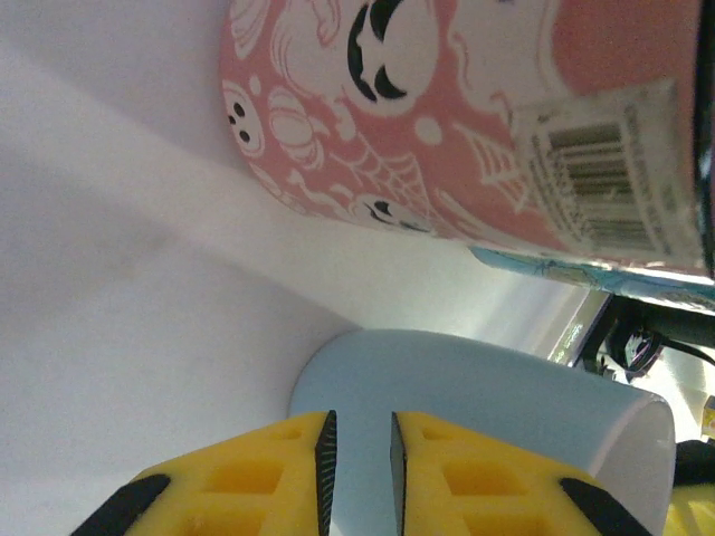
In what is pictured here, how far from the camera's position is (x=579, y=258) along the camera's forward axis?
7.6 cm

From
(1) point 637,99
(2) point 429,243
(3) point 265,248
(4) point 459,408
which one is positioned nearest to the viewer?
(1) point 637,99

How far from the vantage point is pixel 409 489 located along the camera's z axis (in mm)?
62

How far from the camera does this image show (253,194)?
14.0cm

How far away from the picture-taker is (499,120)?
6.1 cm

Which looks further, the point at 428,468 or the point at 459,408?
the point at 459,408

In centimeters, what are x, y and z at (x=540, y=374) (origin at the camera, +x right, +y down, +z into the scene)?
(4.7, 2.7, 11.1)

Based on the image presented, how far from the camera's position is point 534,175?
2.52 inches

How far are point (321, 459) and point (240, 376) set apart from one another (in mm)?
85

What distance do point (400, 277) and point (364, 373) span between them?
62 millimetres

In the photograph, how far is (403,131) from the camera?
7.6 cm

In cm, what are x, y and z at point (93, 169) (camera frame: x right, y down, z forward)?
(-6.7, -2.5, 11.1)

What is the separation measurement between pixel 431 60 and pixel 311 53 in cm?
3.1

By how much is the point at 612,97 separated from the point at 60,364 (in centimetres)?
13.2

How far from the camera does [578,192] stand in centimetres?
6.1

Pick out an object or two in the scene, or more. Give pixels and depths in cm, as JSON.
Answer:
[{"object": "pink cup", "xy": [447, 112], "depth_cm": 6.7}, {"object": "barcode label", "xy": [612, 168], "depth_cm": 5.5}]

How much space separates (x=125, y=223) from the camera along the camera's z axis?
0.118 metres

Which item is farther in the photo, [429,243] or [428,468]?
[429,243]
